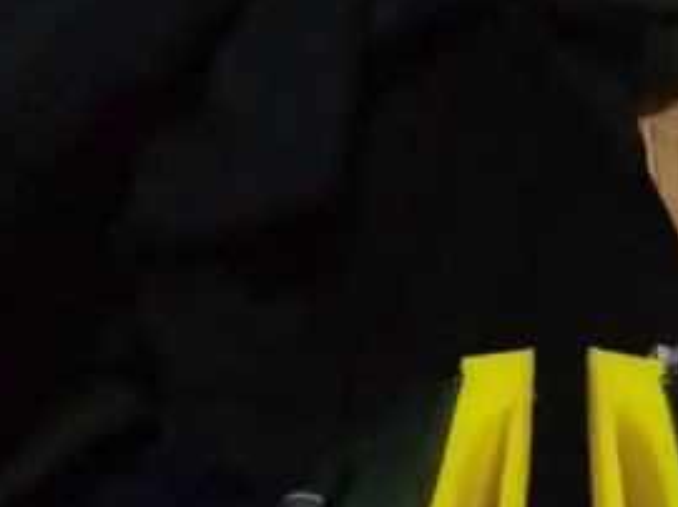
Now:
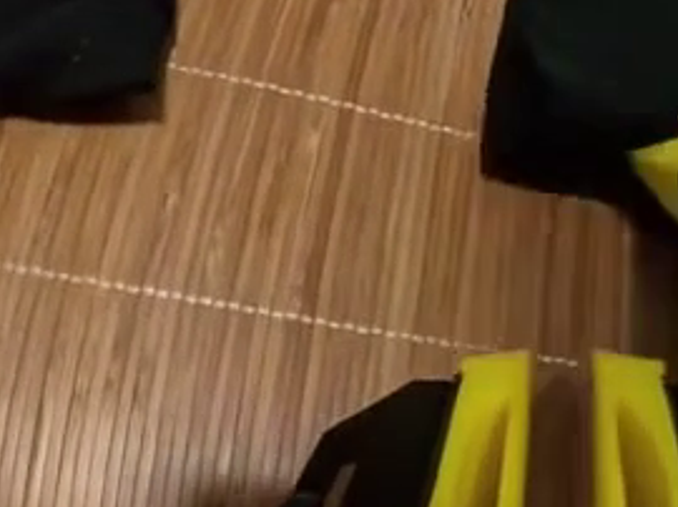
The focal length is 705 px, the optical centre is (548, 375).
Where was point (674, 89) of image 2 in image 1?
out of view
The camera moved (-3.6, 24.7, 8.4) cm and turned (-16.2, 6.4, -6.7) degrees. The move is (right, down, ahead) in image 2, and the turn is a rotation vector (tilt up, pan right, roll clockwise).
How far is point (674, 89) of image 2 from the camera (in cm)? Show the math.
Match in image 1: out of view, so can't triangulate
Estimated depth ~ 28.1 cm
